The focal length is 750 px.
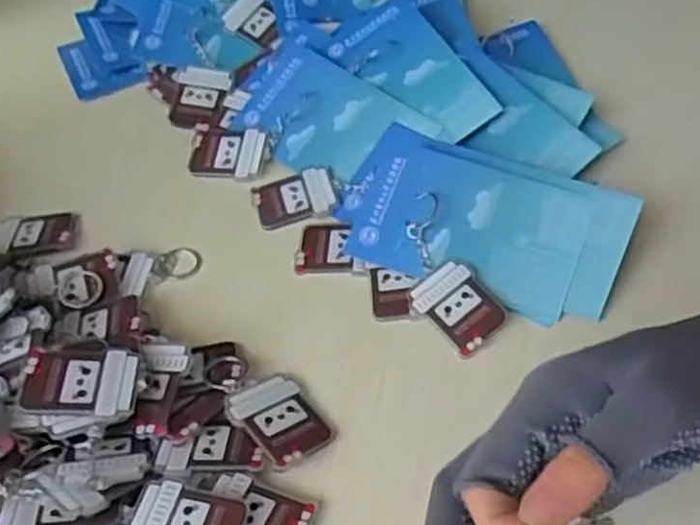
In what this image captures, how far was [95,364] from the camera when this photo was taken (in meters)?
0.404

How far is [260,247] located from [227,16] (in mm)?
226

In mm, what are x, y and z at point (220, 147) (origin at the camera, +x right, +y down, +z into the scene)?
(-88, -79, 551)

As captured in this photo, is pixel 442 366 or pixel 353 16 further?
pixel 353 16

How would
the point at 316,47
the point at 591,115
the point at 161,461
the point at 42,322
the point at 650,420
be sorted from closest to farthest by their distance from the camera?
1. the point at 650,420
2. the point at 161,461
3. the point at 42,322
4. the point at 591,115
5. the point at 316,47

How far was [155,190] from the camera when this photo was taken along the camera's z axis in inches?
21.42

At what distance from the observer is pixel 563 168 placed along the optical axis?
469 millimetres

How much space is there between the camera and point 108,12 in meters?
0.674

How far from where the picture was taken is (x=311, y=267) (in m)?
0.471

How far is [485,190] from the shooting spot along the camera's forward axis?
453 millimetres

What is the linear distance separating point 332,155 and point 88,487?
261 millimetres

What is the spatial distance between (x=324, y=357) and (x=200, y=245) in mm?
125

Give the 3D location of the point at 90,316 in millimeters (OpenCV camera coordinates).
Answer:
(-147, 32, 459)

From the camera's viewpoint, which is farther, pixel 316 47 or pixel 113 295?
pixel 316 47

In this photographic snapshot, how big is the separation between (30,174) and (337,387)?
312 mm

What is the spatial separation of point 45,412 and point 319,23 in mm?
356

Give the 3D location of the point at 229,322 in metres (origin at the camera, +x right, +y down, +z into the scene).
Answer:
(-0.069, 0.036, 0.459)

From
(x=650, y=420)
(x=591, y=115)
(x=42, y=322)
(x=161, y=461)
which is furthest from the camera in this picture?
(x=591, y=115)

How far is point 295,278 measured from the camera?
1.550 feet

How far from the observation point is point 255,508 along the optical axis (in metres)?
0.369

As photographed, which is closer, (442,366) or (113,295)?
(442,366)

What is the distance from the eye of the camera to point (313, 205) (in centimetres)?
50.2

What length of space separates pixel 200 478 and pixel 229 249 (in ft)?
0.536
